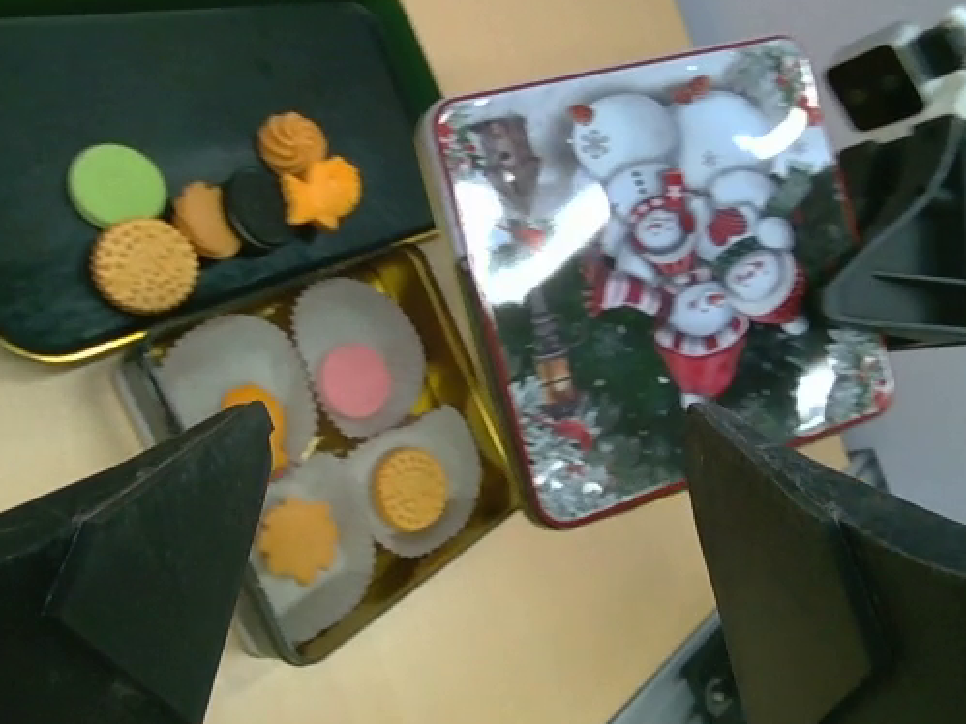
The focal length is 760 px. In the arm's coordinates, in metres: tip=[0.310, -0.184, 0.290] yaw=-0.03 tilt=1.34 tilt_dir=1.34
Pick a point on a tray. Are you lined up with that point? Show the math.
Tray: pixel (6, 76)
Going straight down, the gripper lands at: (104, 541)
Offset right in the image ≈ -0.085 m
Offset up in the image ≈ 0.211 m
Image right, in the arm's axes = (cos(yaw), sin(yaw)) = (cos(-0.03), sin(-0.03)) = (1.000, -0.030)
Image up, in the arm's axes = (-sin(yaw), cos(yaw)) = (0.030, 1.000)
Move = offset right × image right + offset up × image up = -0.085 × (1.000, -0.030) + 0.211 × (0.030, 1.000) = (-0.079, 0.214) m
Target = tip + move = (0.310, -0.184) + (-0.079, 0.214) = (0.231, 0.030) m
Distance to move = √((-0.079)² + 0.214²) = 0.228 m
Lined up (within 0.02 m)? 0.228 ≥ 0.02, so no
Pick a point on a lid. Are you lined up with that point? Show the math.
Lid: pixel (647, 211)
Going straight down, the gripper lands at: (104, 541)
Offset right in the image ≈ 0.118 m
Offset up in the image ≈ 0.112 m
Image right, in the arm's axes = (cos(yaw), sin(yaw)) = (cos(-0.03), sin(-0.03)) = (1.000, -0.030)
Image up, in the arm's axes = (-sin(yaw), cos(yaw)) = (0.030, 1.000)
Move = offset right × image right + offset up × image up = 0.118 × (1.000, -0.030) + 0.112 × (0.030, 1.000) = (0.121, 0.108) m
Target = tip + move = (0.310, -0.184) + (0.121, 0.108) = (0.431, -0.076) m
Distance to move = √(0.121² + 0.108²) = 0.162 m
Lined up (within 0.02 m)? 0.162 ≥ 0.02, so no
